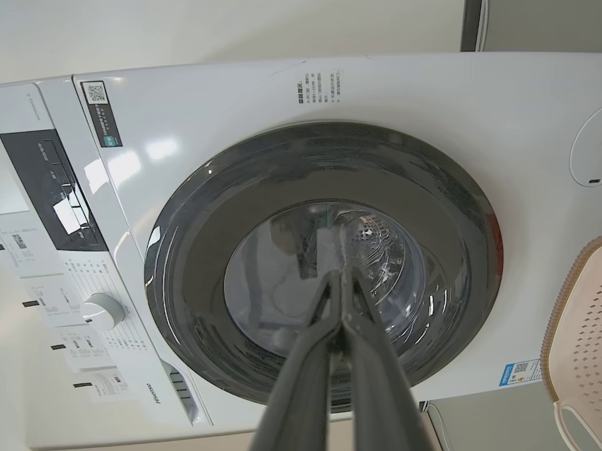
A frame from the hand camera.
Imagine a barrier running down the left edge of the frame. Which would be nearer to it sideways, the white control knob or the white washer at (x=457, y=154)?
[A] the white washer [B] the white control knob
[B] the white control knob
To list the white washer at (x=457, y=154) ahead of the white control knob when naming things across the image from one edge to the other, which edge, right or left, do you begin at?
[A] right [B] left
[A] right
